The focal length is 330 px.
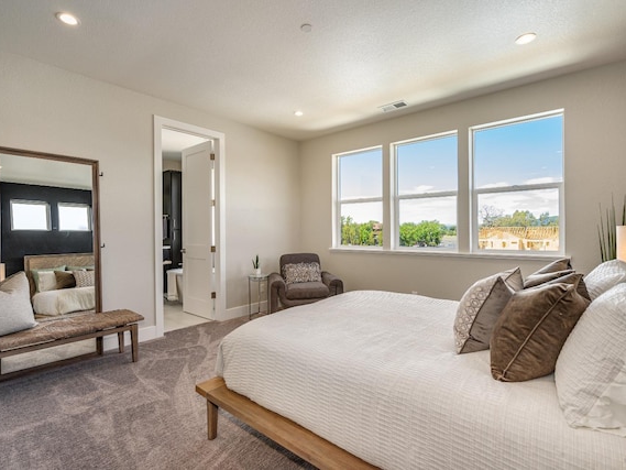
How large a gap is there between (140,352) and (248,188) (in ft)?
8.26

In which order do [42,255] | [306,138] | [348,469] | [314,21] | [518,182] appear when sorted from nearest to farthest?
1. [348,469]
2. [314,21]
3. [42,255]
4. [518,182]
5. [306,138]

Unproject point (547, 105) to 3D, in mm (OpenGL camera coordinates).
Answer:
(2375, 1317, -3339)

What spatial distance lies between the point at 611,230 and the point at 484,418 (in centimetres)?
302

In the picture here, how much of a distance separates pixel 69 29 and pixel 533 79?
4139mm

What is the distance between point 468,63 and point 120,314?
4.00 metres

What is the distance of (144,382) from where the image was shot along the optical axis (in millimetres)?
2594

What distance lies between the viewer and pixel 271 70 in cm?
310

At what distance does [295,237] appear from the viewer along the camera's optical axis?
551 cm

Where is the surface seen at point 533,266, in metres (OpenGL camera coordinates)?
(2.30, -0.33, -3.44)

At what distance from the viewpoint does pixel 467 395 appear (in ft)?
3.70

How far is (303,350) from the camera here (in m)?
1.57

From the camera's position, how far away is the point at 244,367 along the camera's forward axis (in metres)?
1.73

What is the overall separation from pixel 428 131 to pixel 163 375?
3.94m

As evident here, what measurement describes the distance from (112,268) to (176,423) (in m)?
2.02

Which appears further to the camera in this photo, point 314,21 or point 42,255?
point 42,255

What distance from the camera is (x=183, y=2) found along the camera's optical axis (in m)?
2.17

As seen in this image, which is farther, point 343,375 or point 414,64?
point 414,64

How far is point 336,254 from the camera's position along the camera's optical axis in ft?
16.8

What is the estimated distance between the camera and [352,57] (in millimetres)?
2879

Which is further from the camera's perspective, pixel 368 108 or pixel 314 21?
pixel 368 108

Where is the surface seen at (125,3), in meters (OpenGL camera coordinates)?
(-1.25, 1.54, -2.18)

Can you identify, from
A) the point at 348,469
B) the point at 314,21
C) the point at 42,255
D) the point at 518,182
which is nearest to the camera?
the point at 348,469
